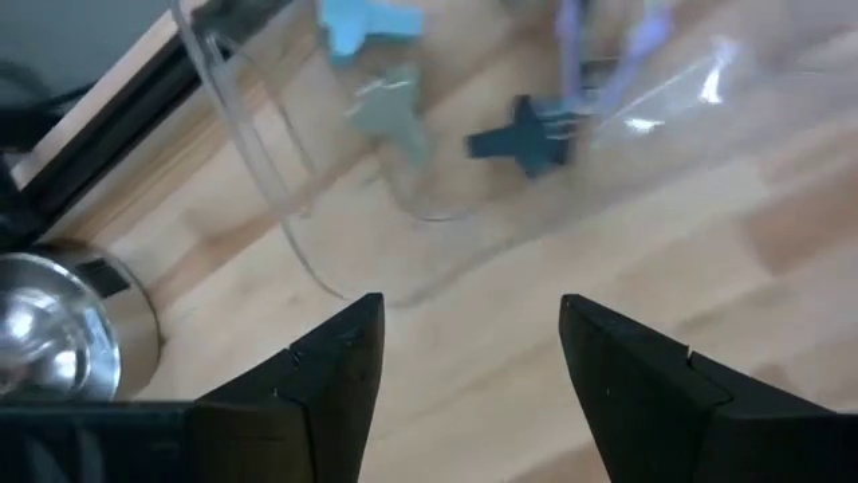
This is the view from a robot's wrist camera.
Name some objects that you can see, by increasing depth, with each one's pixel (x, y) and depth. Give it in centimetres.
1. dark teal plastic toy: [538, 142]; 19.7 cm
2. purple plastic utensil: [656, 28]; 21.6 cm
3. clear plastic bin: [359, 215]; 26.6 cm
4. silver metal bowl: [75, 324]; 27.6 cm

